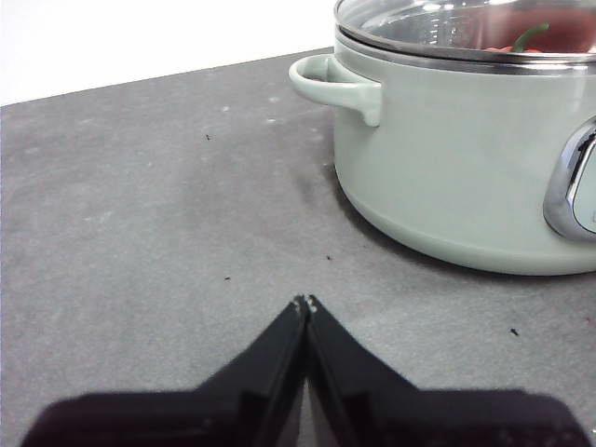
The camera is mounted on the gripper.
For the spot at column 365, row 193 and the spot at column 303, row 340, which is farther from the camera? Use a full sentence.
Answer:
Comparing how far the spot at column 365, row 193 and the spot at column 303, row 340 are from the camera, the farther is the spot at column 365, row 193.
For the spot at column 288, row 322 and the spot at column 175, row 90, which is farther from the camera? Use a full sentence.
Answer:
Comparing how far the spot at column 288, row 322 and the spot at column 175, row 90 are from the camera, the farther is the spot at column 175, row 90.
For the spot at column 349, row 409 and the spot at column 237, row 241, which is farther from the camera? Use a full sentence.
Answer:
Comparing how far the spot at column 349, row 409 and the spot at column 237, row 241 are from the camera, the farther is the spot at column 237, row 241.
